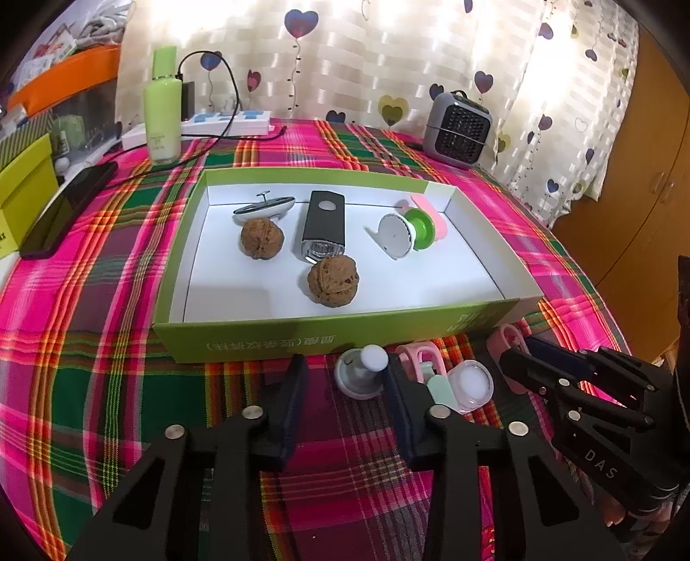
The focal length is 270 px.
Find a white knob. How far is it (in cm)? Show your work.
Position in the image: (374, 359)
Edges: (360, 358), (388, 358)
Size in pixels = 388 − 360 = 28 px
Actual size ≈ 1.2 cm
Distance from the camera = focal length × actual size / size in pixels = 270 × 1.2 / 28 = 11.6 cm
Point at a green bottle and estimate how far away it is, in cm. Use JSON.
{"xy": [156, 115], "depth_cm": 19.2}
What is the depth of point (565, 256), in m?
0.306
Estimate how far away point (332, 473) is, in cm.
9.9
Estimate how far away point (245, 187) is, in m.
0.194
